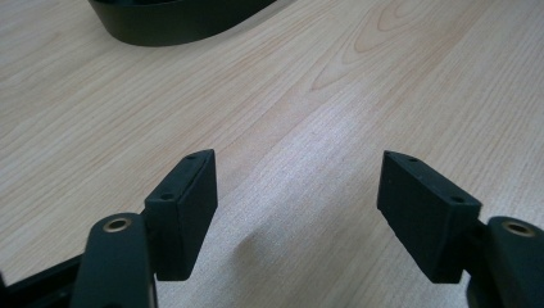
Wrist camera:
the spot at (66, 22) distance from lens (m) = 0.252
depth at the spot at (502, 102) (m) = 0.147
closer one (the spot at (453, 234), the spot at (220, 182)) = spot at (453, 234)
